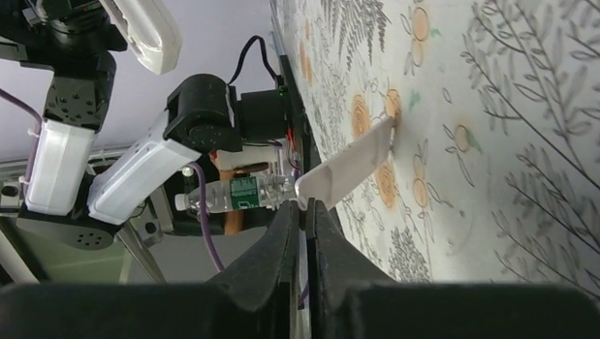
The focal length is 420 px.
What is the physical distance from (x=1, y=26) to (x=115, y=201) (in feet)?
0.851

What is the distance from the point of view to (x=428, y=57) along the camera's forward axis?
0.134 meters

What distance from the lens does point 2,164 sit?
34.25 inches

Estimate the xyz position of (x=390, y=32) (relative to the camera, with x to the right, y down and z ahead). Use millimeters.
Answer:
(36, -55, 165)

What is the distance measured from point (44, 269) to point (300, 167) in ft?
11.724

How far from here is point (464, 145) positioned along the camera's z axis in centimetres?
11.9

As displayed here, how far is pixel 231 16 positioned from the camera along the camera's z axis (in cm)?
74.4

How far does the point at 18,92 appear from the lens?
2.576ft

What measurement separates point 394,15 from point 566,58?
9.2cm

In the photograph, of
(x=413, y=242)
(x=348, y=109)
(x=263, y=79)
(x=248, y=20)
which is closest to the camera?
(x=413, y=242)

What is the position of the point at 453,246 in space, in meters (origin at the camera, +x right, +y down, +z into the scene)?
(0.050, 0.025, 0.136)

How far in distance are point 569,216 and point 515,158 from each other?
19 millimetres

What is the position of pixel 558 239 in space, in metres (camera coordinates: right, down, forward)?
(0.054, 0.015, 0.086)

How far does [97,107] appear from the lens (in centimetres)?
44.2

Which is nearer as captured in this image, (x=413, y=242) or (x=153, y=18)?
(x=413, y=242)

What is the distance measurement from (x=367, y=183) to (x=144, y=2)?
15.5 centimetres

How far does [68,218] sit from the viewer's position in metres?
0.556

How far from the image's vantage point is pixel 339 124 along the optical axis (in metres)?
0.284

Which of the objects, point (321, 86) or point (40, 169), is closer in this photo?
point (321, 86)

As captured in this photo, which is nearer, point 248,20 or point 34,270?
point 248,20

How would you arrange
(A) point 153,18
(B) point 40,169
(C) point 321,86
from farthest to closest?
(B) point 40,169
(C) point 321,86
(A) point 153,18

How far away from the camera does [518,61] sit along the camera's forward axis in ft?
0.296

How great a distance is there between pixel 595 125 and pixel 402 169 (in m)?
0.102
